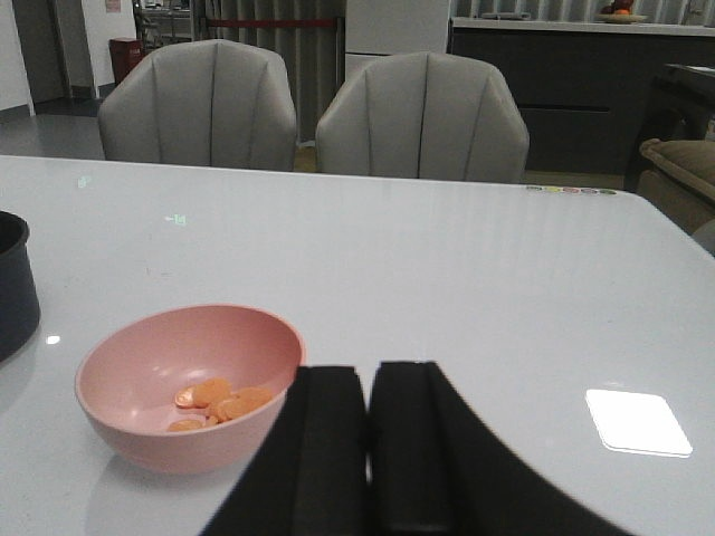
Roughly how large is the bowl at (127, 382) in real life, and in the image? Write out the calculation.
True span ≈ 12.5 cm
Edge pixels: (91, 423), (304, 352)
Span in the image = sqrt((304 - 91)^2 + (423 - 352)^2) = 225 px
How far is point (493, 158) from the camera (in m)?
1.222
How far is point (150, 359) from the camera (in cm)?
37.9
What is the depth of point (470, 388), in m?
0.415
